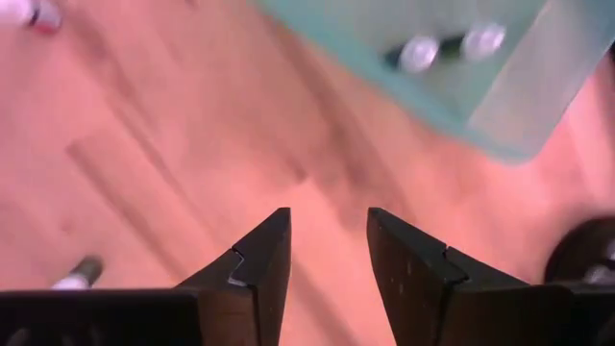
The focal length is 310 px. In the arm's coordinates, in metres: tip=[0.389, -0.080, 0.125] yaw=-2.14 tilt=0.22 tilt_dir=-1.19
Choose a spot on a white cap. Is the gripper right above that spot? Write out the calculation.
White cap: at (419, 52)
Where the gripper would land: (298, 163)
Offset right in the picture ≈ 0.074 m
Offset up in the picture ≈ 0.076 m
Picture right, in the arm's axes = (cos(yaw), sin(yaw)) = (cos(-2.14), sin(-2.14)) = (-0.539, -0.842)
Picture up, in the arm's axes = (-sin(yaw), cos(yaw)) = (0.842, -0.539)
Move = offset right * picture right + offset up * picture up = 0.074 * (-0.539, -0.842) + 0.076 * (0.842, -0.539) = (0.024, -0.103) m
Goal = tip + move = (0.389, -0.080) + (0.024, -0.103) = (0.413, -0.183) m
Distance to move = sqrt(0.024^2 + (-0.103)^2) = 0.106 m
Lined up (within 0.02 m)? 0.106 >= 0.02, so no
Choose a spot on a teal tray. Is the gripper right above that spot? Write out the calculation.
Teal tray: at (496, 100)
Where the gripper would land: (298, 163)
Offset right in the picture ≈ 0.166 m
Offset up in the picture ≈ 0.049 m
Picture right, in the arm's axes = (cos(yaw), sin(yaw)) = (cos(-2.14), sin(-2.14)) = (-0.539, -0.842)
Picture up, in the arm's axes = (-sin(yaw), cos(yaw)) = (0.842, -0.539)
Move = offset right * picture right + offset up * picture up = 0.166 * (-0.539, -0.842) + 0.049 * (0.842, -0.539) = (-0.048, -0.166) m
Goal = tip + move = (0.389, -0.080) + (-0.048, -0.166) = (0.341, -0.246) m
Distance to move = sqrt((-0.048)^2 + (-0.166)^2) = 0.173 m
Lined up (within 0.02 m)? 0.173 >= 0.02, so no
